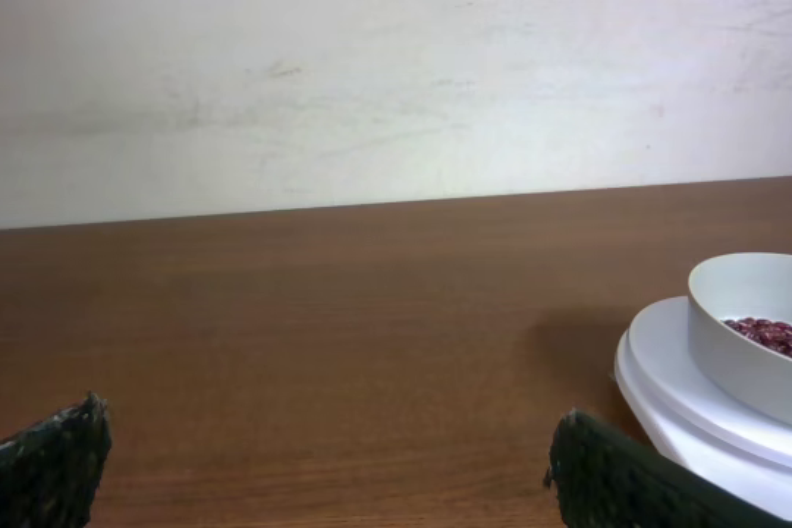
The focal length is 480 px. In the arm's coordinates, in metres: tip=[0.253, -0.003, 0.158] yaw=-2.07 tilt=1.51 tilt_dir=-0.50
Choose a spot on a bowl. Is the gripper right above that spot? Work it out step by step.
Bowl: at (745, 285)
Spot straight below the gripper: below the picture
Gap right in the picture ≈ 0.256 m
Gap up in the picture ≈ 0.193 m
Picture right, in the arm's axes = (cos(yaw), sin(yaw)) = (cos(-2.07), sin(-2.07)) = (-0.479, -0.878)
Picture up, in the arm's axes = (-sin(yaw), cos(yaw)) = (0.878, -0.479)
Move = gap right * picture right + gap up * picture up = 0.256 * (-0.479, -0.878) + 0.193 * (0.878, -0.479) = (0.047, -0.317) m
Target = tip + move = (0.253, -0.003) + (0.047, -0.317) = (0.300, -0.320) m
Distance to move = sqrt(0.047^2 + (-0.317)^2) = 0.320 m
Lined up (within 0.02 m)? 0.320 >= 0.02, so no
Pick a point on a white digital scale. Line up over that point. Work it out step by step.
White digital scale: at (739, 448)
Spot straight below the gripper: below the picture
Gap right in the picture ≈ 0.198 m
Gap up in the picture ≈ 0.100 m
Picture right, in the arm's axes = (cos(yaw), sin(yaw)) = (cos(-2.07), sin(-2.07)) = (-0.479, -0.878)
Picture up, in the arm's axes = (-sin(yaw), cos(yaw)) = (0.878, -0.479)
Move = gap right * picture right + gap up * picture up = 0.198 * (-0.479, -0.878) + 0.100 * (0.878, -0.479) = (-0.007, -0.222) m
Target = tip + move = (0.253, -0.003) + (-0.007, -0.222) = (0.246, -0.225) m
Distance to move = sqrt((-0.007)^2 + (-0.222)^2) = 0.222 m
Lined up already (within 0.02 m)? 0.222 >= 0.02, so no
